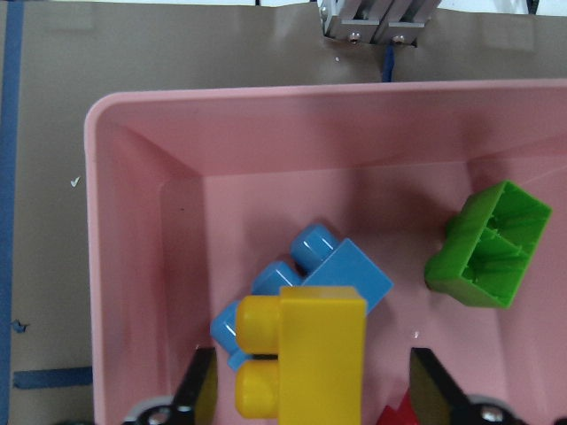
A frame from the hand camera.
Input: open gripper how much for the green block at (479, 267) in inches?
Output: Around 2.2 in, I'd say.
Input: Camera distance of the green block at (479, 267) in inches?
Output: Maybe 9.6 in.
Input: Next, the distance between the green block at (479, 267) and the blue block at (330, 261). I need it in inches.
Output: roughly 3.6 in
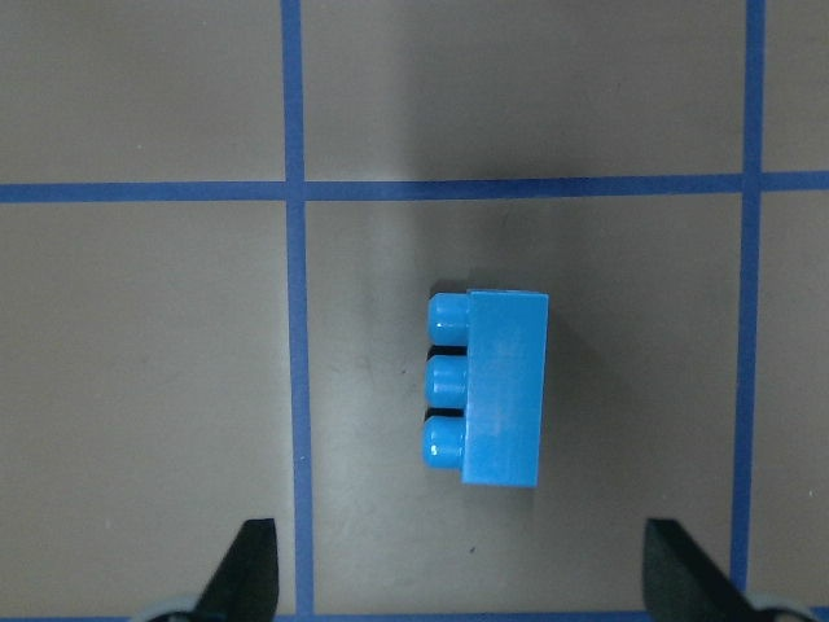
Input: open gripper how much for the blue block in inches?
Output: Around 2.3 in, I'd say.
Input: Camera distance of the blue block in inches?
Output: Maybe 11.5 in.
